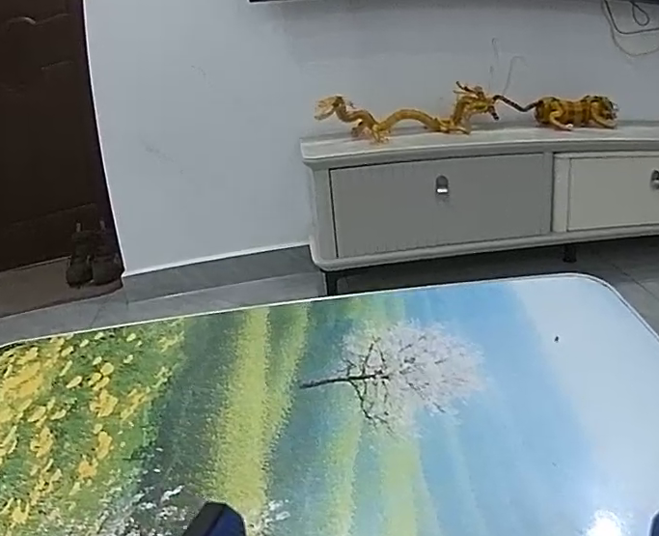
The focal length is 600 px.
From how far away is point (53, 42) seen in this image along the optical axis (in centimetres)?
207.9

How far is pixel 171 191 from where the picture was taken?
5.627 feet

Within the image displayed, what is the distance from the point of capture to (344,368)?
1.301ft

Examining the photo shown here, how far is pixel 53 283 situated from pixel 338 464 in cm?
209.6

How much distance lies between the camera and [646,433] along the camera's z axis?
11.29 inches

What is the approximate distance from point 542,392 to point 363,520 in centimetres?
14.5

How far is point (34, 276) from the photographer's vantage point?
2227 millimetres

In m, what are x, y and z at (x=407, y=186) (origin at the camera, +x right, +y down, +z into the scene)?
(0.188, -0.201, 1.448)

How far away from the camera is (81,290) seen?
197.9cm

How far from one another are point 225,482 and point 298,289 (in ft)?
4.607

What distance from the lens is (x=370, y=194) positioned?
144.7cm

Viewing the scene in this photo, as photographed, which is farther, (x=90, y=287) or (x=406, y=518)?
(x=90, y=287)

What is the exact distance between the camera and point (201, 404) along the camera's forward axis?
38.1 cm

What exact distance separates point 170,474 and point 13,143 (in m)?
2.349

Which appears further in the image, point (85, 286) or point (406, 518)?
point (85, 286)

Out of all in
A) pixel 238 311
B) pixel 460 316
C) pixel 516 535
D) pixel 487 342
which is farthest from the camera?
pixel 238 311

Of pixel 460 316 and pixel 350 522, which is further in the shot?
pixel 460 316

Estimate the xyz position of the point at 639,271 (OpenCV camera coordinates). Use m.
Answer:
(0.898, -0.006, 1.569)

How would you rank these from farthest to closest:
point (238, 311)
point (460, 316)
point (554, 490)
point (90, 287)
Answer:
point (90, 287), point (238, 311), point (460, 316), point (554, 490)

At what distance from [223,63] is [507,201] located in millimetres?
868

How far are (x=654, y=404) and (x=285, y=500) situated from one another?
0.223m

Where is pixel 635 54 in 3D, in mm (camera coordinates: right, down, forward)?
(929, -715, 1626)

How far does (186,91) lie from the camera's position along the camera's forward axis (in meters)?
1.610
